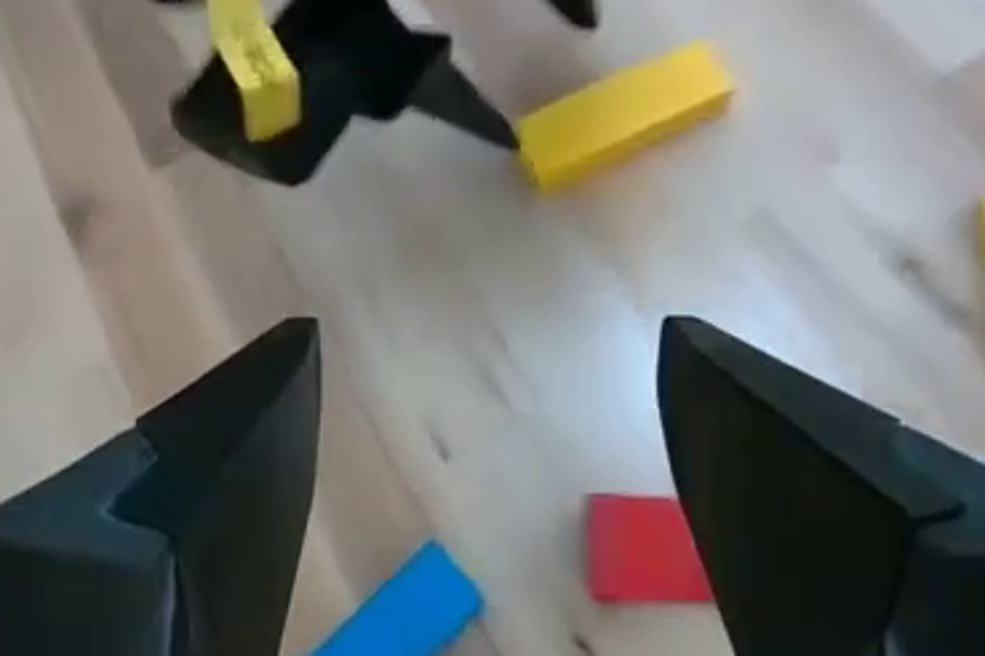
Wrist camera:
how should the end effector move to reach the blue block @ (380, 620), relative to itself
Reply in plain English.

It needs 18 millimetres to the left, 157 millimetres down and 108 millimetres forward.

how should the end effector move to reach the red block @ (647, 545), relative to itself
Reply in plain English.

It needs 61 millimetres to the right, 127 millimetres down and 108 millimetres forward.

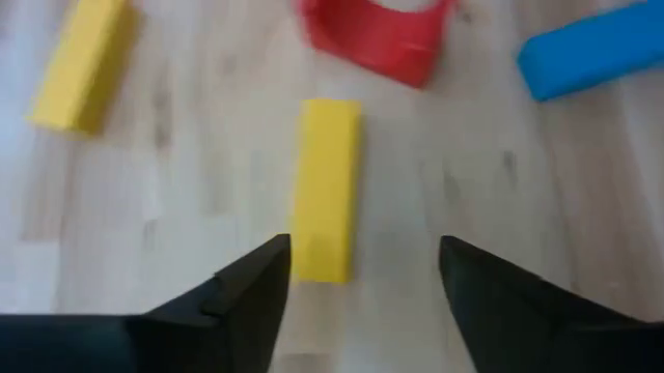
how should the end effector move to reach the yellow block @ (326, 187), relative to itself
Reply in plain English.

It needs 14 millimetres to the left, 8 millimetres up and 37 millimetres forward.

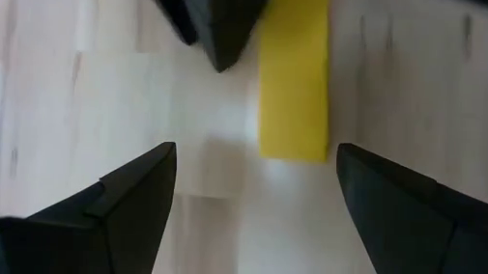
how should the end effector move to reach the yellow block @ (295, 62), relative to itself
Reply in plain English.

It needs 15 millimetres to the right, 28 millimetres up and 26 millimetres forward.

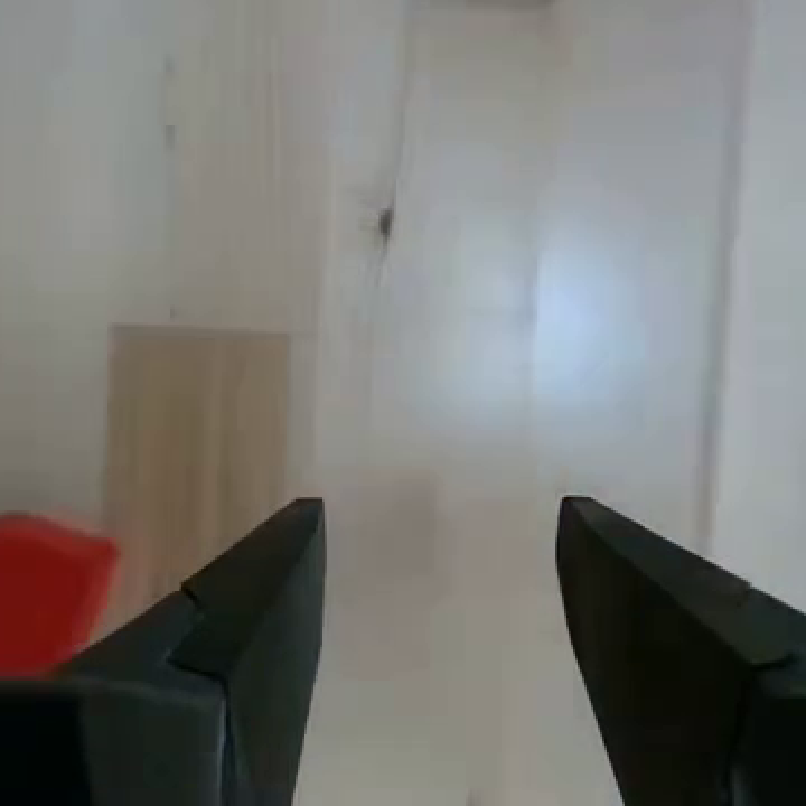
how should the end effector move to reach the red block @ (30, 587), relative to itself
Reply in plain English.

It needs 74 millimetres to the left, 23 millimetres down and 19 millimetres forward.

